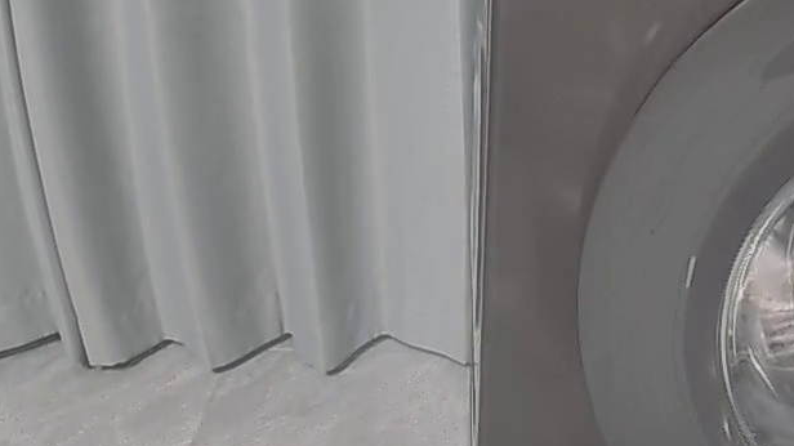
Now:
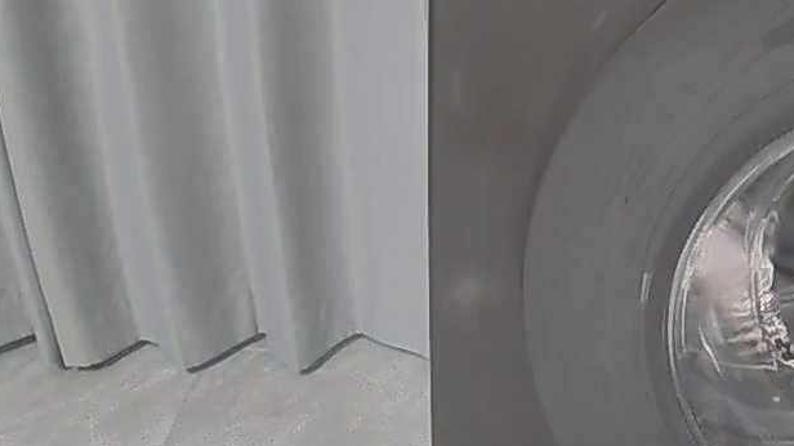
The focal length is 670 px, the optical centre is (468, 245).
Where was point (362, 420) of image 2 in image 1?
[390, 421]
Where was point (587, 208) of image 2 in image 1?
[644, 210]
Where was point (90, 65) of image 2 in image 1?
[120, 63]
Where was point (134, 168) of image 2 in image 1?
[163, 167]
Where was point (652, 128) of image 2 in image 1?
[710, 132]
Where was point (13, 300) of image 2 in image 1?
[37, 299]
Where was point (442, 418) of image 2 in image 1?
[490, 418]
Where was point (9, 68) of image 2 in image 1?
[39, 66]
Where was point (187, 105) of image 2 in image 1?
[217, 104]
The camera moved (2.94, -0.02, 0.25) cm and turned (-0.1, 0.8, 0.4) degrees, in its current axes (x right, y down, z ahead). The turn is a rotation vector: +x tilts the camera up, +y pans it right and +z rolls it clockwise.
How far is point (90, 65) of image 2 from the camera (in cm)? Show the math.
In image 1: (120, 63)
Lens distortion: too large to triangulate
Estimated depth: about 86.6 cm
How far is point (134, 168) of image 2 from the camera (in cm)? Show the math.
In image 1: (163, 167)
Lens distortion: too large to triangulate
Estimated depth: about 90.3 cm
